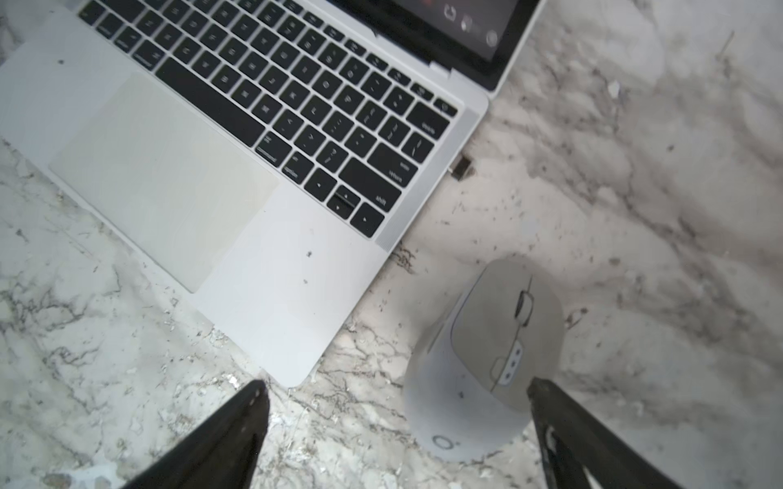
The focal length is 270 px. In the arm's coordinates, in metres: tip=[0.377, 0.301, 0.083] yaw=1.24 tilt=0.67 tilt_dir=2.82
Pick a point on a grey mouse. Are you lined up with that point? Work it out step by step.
Grey mouse: pixel (493, 343)
Spot straight below the gripper: (395, 358)
Offset right in the picture ≈ 0.047 m
Offset up in the picture ≈ 0.013 m
Picture right, in the arm's axes = (cos(yaw), sin(yaw)) = (cos(1.24), sin(1.24)) = (0.325, 0.946)
Picture up, in the arm's axes = (-sin(yaw), cos(yaw)) = (-0.946, 0.325)
Move = offset right · picture right + offset up · picture up = 0.047 · (0.325, 0.946) + 0.013 · (-0.946, 0.325) = (0.003, 0.049) m
Goal = tip + move = (0.377, 0.301) + (0.003, 0.049) = (0.380, 0.350) m
Length of the move = √(0.003² + 0.049²) = 0.049 m
Lined up (within 0.02 m)? 0.049 ≥ 0.02, so no
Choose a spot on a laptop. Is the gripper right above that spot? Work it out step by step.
Laptop: pixel (257, 133)
Spot straight below the gripper: (395, 358)
Offset right in the picture ≈ -0.094 m
Offset up in the picture ≈ 0.134 m
Picture right, in the arm's axes = (cos(yaw), sin(yaw)) = (cos(1.24), sin(1.24)) = (0.325, 0.946)
Picture up, in the arm's axes = (-sin(yaw), cos(yaw)) = (-0.946, 0.325)
Move = offset right · picture right + offset up · picture up = -0.094 · (0.325, 0.946) + 0.134 · (-0.946, 0.325) = (-0.157, -0.045) m
Goal = tip + move = (0.377, 0.301) + (-0.157, -0.045) = (0.220, 0.256) m
Length of the move = √((-0.157)² + (-0.045)²) = 0.163 m
Lined up (within 0.02 m)? 0.163 ≥ 0.02, so no
